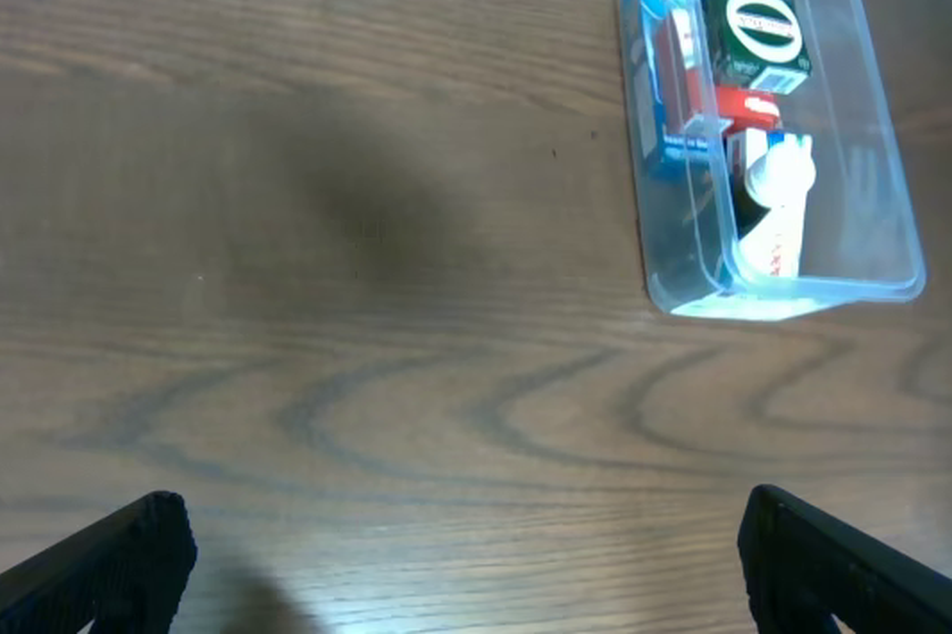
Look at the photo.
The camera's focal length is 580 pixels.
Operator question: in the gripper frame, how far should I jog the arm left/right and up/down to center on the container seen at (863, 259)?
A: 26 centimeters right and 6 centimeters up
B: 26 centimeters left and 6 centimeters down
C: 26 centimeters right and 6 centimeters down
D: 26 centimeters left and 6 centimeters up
C
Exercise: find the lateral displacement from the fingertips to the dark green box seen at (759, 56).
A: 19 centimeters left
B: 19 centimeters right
B
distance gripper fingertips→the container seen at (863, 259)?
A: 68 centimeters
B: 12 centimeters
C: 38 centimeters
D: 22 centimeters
C
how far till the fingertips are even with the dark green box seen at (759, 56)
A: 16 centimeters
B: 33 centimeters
B
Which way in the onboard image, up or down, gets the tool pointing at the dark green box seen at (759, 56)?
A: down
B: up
B
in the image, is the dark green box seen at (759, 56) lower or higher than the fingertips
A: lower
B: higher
B
